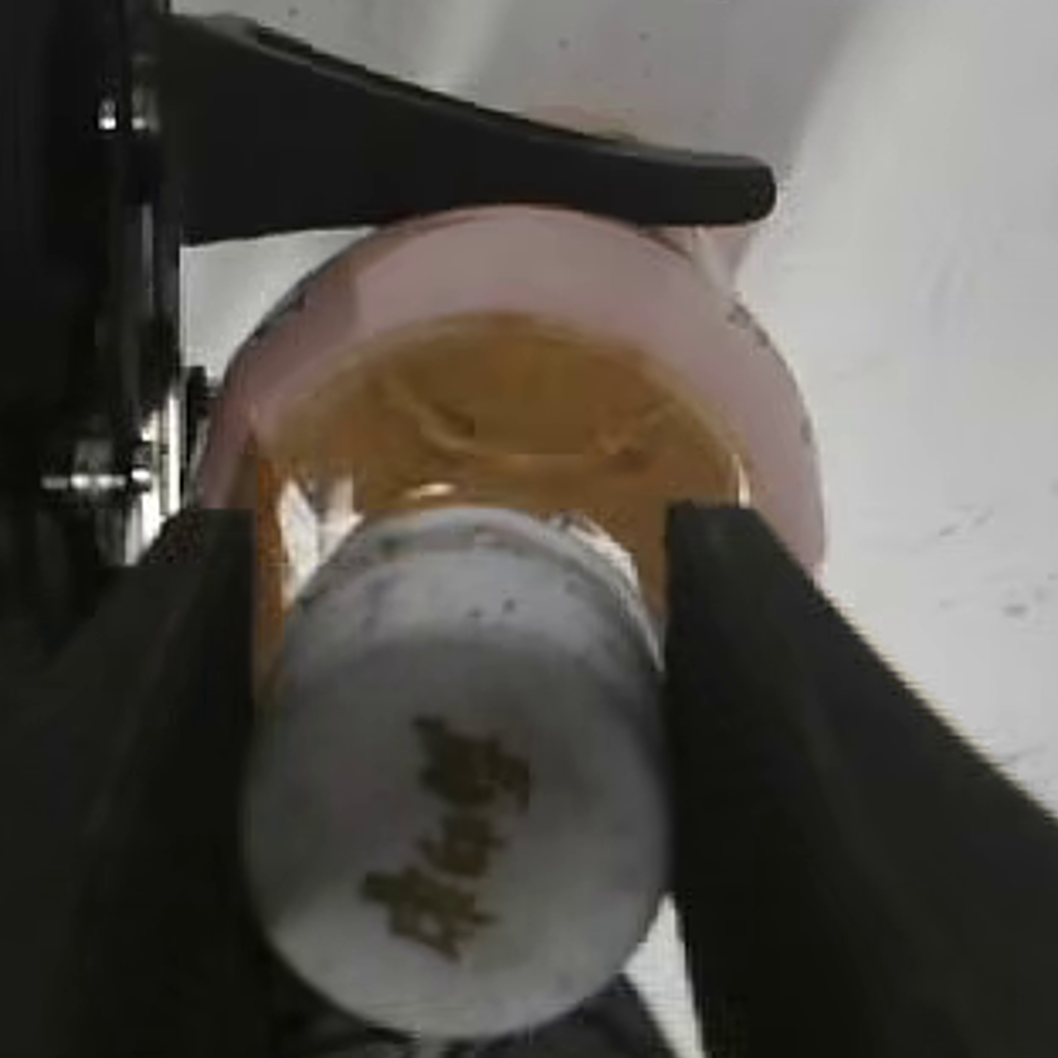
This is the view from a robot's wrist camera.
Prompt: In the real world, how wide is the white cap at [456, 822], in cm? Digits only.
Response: 2.7

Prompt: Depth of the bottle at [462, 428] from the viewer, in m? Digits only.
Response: 0.149

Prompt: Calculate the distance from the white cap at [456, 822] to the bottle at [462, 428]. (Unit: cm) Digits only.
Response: 4.7

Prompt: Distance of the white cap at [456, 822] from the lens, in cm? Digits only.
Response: 10.7

